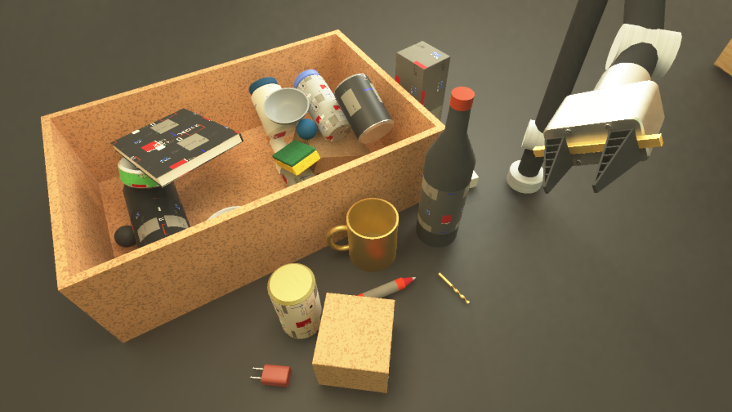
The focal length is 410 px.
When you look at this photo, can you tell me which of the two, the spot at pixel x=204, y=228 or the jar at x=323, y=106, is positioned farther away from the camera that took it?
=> The jar at x=323, y=106.
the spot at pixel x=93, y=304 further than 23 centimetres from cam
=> Yep.
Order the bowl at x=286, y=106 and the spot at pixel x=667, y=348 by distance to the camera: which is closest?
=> The spot at pixel x=667, y=348.
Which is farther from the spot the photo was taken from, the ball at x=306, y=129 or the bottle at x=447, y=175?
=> The ball.
